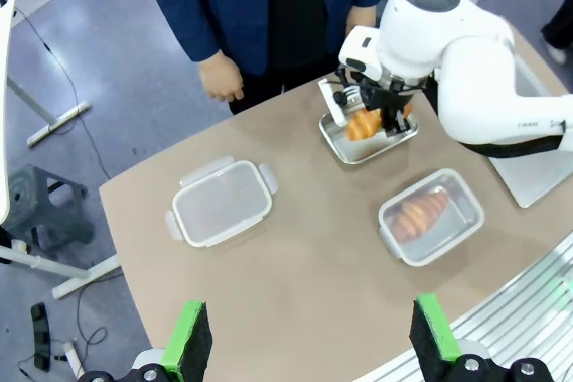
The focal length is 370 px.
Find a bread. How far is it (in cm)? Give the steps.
Pixel: (419, 213)
Edges: (405, 201), (431, 226)
Size in the image = √((431 − 405)² + (226 − 201)²) = 36 px
Actual size ≈ 7.0 cm
Distance = focal length × actual size / size in the image = 370 × 7.0 / 36 = 71.9 cm
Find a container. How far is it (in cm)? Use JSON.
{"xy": [462, 218], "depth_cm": 69.5}
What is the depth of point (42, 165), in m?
1.747
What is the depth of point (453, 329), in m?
0.756
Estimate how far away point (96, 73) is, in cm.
192.4
